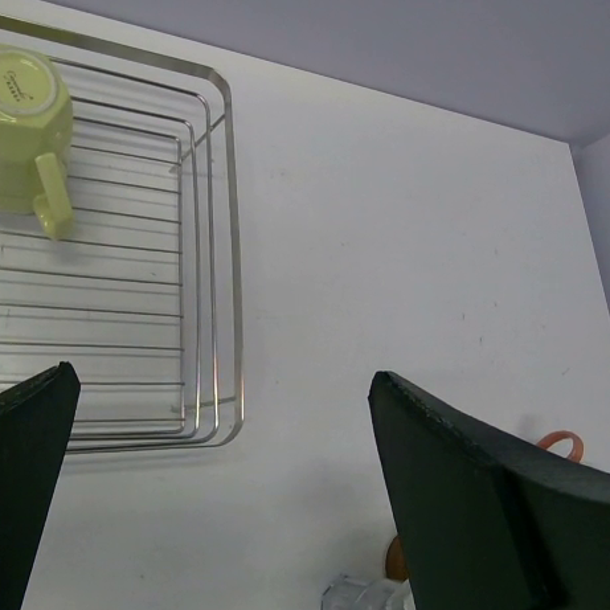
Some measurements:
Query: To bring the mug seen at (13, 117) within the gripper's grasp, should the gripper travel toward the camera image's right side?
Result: no
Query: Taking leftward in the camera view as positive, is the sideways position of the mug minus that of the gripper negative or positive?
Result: positive
